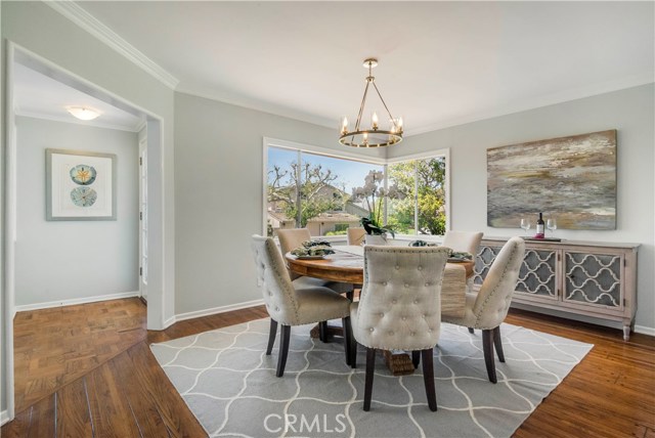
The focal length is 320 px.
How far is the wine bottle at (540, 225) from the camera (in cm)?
352.0
